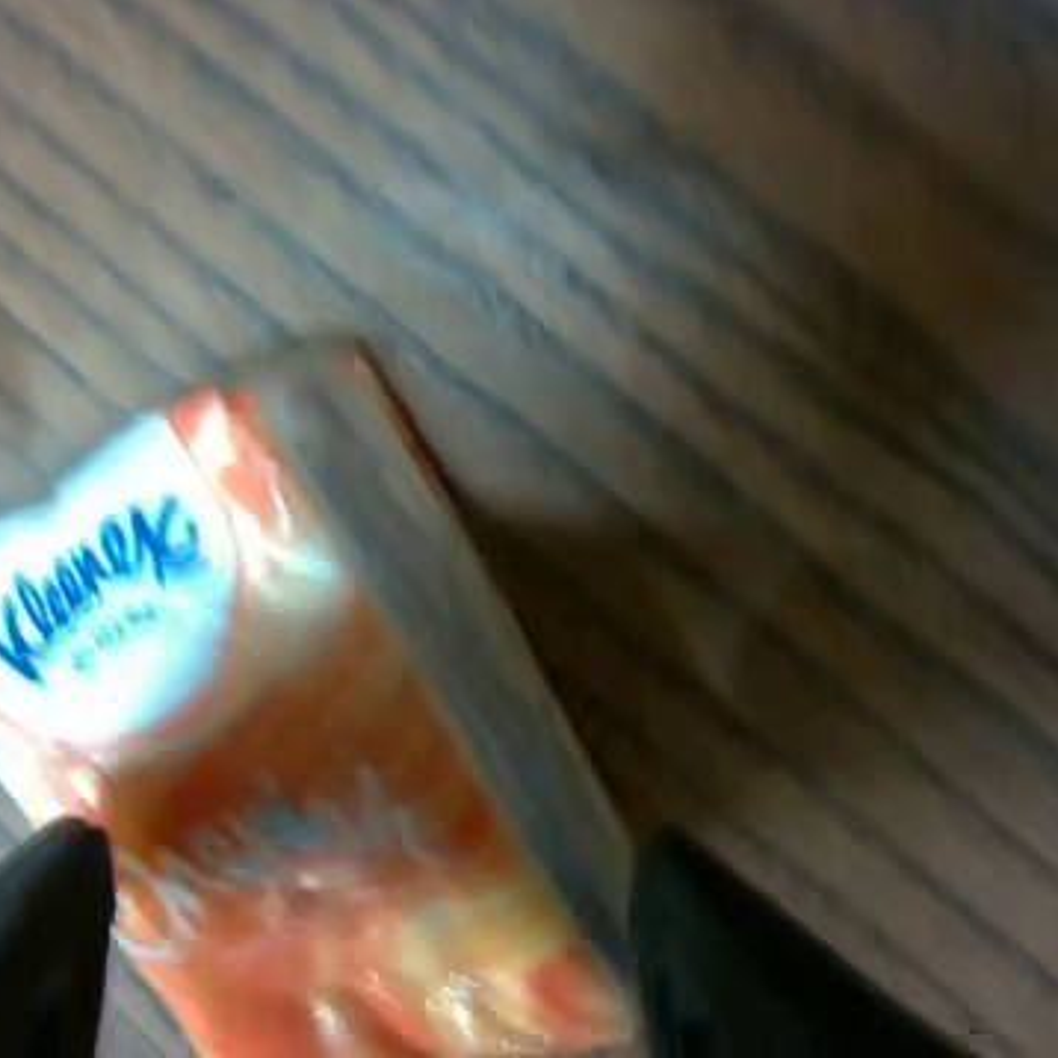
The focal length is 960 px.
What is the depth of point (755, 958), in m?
0.07
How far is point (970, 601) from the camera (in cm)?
9.5
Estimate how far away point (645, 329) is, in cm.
9.5
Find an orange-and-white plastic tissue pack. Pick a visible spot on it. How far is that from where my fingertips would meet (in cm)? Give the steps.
Where the fingertips would meet: at (391, 874), depth ≈ 9.5 cm
Orange-and-white plastic tissue pack: at (214, 639), depth ≈ 9.0 cm
Forward = object depth - fingertip depth = 9.0 - 9.5 = -0.5 cm
Right of the fingertips ≈ -1.7 cm
Down from the fingertips ≈ -2.4 cm
Straight-line distance = sqrt(forward^2 + right^2 + down^2) = sqrt((-0.5)^2 + (-1.7)^2 + (-2.4)^2) = 3.0 cm
